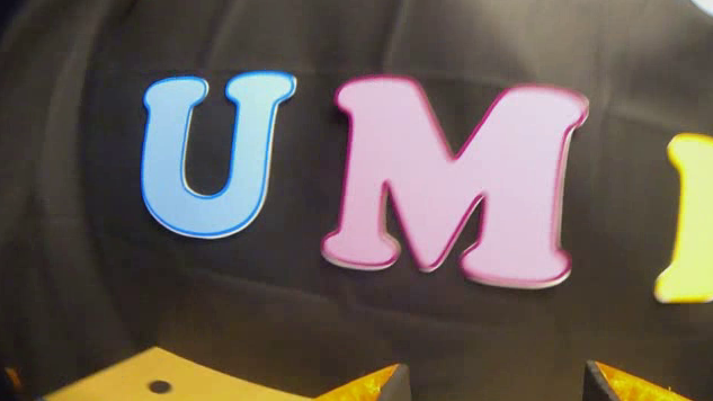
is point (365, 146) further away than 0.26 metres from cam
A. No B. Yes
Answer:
B
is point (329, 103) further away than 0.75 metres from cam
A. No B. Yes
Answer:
A
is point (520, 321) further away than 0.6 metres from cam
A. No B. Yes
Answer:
A
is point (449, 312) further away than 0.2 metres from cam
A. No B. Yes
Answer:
B
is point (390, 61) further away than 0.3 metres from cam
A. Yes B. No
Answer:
A
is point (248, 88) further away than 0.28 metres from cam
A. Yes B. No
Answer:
A
